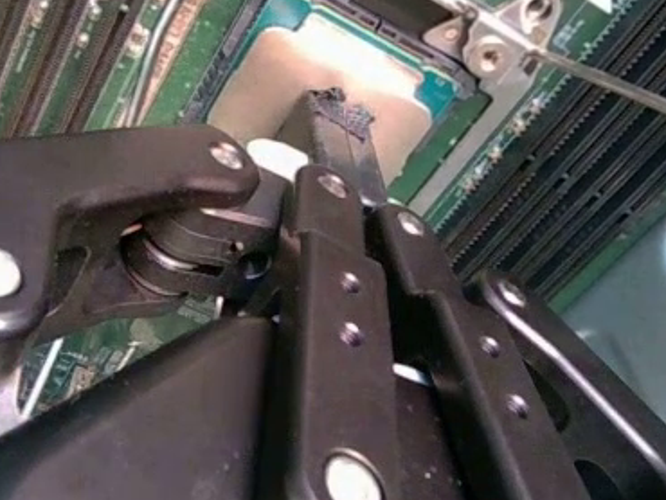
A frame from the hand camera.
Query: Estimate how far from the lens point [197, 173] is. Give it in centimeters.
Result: 10.1 cm.
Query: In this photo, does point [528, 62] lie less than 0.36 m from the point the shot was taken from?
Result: Yes.
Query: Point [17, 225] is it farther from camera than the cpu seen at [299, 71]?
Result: No.
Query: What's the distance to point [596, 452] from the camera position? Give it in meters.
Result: 0.109 m.
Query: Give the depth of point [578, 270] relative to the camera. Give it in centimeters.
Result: 18.8 cm.
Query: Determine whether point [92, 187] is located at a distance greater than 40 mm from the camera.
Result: Yes.
